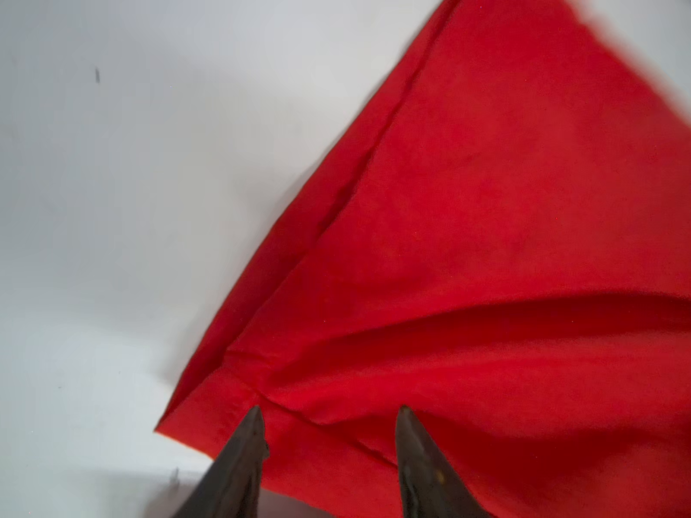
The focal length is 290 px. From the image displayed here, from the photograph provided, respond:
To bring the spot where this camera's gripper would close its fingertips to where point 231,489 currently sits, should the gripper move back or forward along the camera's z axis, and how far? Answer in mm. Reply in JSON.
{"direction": "back", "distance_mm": 31}

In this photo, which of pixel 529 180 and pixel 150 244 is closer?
pixel 150 244

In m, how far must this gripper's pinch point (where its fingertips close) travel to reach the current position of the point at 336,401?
0.050

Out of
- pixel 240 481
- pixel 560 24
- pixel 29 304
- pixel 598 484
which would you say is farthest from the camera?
pixel 560 24

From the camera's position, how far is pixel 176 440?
0.133 metres

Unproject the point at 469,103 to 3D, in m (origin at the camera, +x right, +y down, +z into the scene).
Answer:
(0.072, -0.085, 0.173)

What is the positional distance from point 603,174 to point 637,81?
0.073m

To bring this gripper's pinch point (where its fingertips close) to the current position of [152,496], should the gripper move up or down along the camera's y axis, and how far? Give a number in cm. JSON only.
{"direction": "down", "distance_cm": 5.3}

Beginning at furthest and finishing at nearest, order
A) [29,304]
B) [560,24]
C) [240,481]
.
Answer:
[560,24] → [29,304] → [240,481]

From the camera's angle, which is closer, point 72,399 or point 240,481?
point 240,481

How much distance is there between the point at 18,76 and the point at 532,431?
31.1cm

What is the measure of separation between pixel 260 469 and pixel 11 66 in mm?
199

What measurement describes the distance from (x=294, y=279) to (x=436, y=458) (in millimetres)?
93

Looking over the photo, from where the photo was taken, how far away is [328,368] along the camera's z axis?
0.459ft

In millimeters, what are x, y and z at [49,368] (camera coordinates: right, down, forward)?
(-133, 46, 123)

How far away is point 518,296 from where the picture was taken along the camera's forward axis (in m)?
0.171

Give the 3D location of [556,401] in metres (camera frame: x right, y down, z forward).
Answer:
(0.115, 0.073, 0.170)

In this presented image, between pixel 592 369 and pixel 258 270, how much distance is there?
192 millimetres

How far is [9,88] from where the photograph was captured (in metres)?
0.125

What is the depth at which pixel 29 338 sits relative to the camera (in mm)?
121

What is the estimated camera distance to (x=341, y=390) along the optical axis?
0.141 metres

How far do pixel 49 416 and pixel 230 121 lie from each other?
15.3cm

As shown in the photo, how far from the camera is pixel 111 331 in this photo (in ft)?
0.425

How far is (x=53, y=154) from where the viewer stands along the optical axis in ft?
0.419

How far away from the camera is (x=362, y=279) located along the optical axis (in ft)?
0.495

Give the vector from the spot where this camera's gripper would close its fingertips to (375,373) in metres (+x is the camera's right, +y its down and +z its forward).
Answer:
(0.021, 0.003, 0.049)

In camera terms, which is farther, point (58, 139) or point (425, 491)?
point (58, 139)
